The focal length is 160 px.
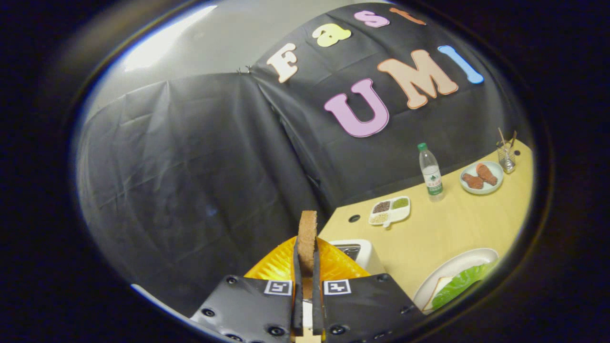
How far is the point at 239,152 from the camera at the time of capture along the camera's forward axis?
28.72 inches

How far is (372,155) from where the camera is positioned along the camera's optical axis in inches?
31.52

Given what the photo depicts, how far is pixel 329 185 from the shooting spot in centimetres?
96.6

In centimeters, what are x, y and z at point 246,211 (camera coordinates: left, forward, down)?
(28.7, 66.1, 17.7)

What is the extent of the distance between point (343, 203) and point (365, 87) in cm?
80.4

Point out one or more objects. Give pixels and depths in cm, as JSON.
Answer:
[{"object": "bread slice", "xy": [307, 240], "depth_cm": 11.9}]

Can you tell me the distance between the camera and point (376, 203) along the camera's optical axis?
2.239 feet

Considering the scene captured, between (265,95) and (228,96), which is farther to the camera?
(265,95)

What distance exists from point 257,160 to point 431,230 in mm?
832

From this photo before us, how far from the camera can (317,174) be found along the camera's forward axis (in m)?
0.982

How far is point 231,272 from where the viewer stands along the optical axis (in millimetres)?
481

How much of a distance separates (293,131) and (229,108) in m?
0.438

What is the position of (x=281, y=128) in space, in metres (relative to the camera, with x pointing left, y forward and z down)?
(0.176, 0.932, -0.356)

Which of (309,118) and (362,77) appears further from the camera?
(309,118)

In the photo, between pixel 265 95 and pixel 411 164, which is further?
pixel 265 95

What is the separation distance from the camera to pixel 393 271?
0.282 metres

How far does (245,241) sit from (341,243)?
50.4 centimetres

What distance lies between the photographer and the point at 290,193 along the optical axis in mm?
877
